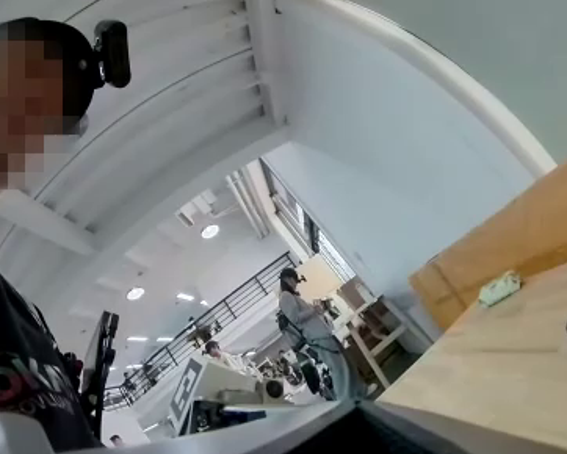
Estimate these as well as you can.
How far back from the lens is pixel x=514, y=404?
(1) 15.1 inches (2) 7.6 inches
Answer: 2
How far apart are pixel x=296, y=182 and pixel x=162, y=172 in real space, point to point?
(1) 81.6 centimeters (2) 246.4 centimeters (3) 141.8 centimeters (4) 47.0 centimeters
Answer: 3
